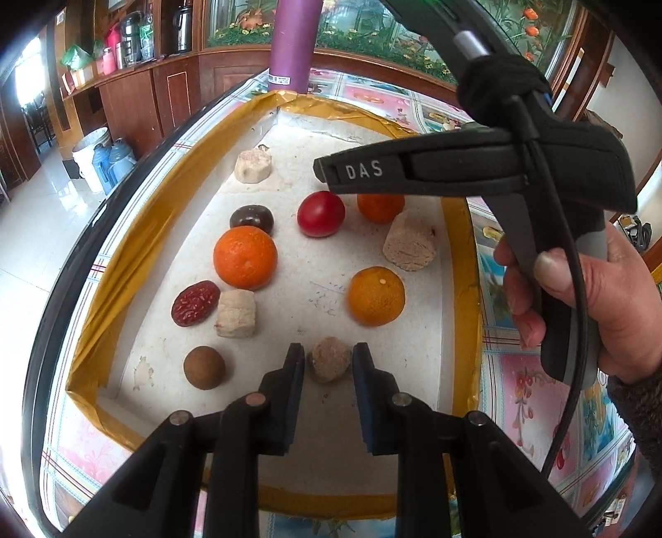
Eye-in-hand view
### Work out how far the dark fruit near (251, 218) is from the camera's viewpoint.
Somewhere near 14.5 centimetres.

### From the camera, how far is the white tray near (455, 248)?
Estimated at 16.3 centimetres.

### How far into the scene is the brown ball near (205, 367), counting from the camera?
10.2 centimetres from the camera.

### What is the depth value of the red round fruit near (320, 214)?
The red round fruit near (320, 214) sits about 15.5 centimetres away.

### quick check: the spot at pixel (442, 176) or the red jujube near (195, 303) closer to cam?
The closer one is the spot at pixel (442, 176).

### whether the spot at pixel (449, 140) is farther from the viewer than the spot at pixel (484, 346)
Yes or no?
No

### the spot at pixel (383, 462) further than 7 centimetres from cam
Yes or no?
Yes

